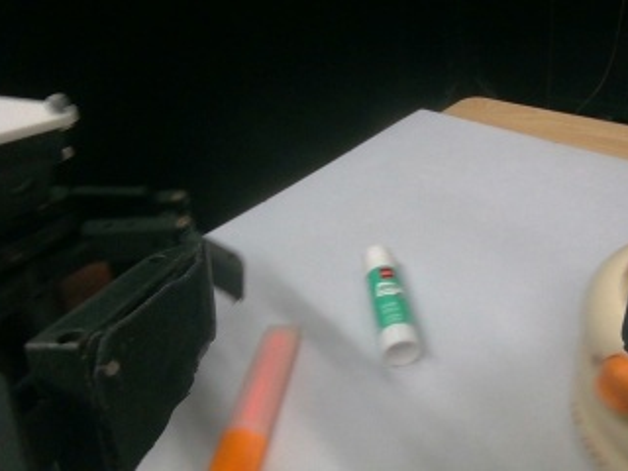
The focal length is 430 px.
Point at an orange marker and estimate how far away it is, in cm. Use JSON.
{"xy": [244, 444], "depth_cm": 24.1}
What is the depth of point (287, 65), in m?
0.898
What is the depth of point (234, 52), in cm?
80.0
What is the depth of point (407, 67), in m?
1.257
